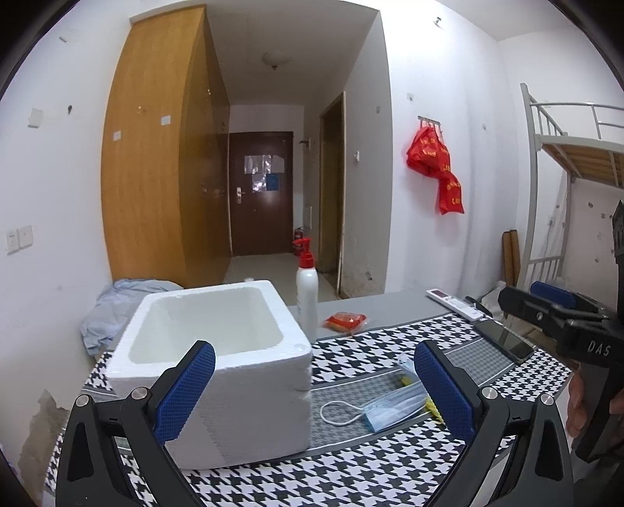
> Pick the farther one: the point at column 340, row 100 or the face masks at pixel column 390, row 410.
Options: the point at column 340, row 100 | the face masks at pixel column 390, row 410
the point at column 340, row 100
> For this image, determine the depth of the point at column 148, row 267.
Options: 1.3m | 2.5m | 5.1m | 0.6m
1.3m
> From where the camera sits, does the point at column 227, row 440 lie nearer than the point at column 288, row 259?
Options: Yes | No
Yes
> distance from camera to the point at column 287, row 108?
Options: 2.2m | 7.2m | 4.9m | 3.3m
3.3m
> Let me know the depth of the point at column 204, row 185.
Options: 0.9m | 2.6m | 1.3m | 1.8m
1.8m
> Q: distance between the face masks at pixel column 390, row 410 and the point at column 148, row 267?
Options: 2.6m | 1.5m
1.5m
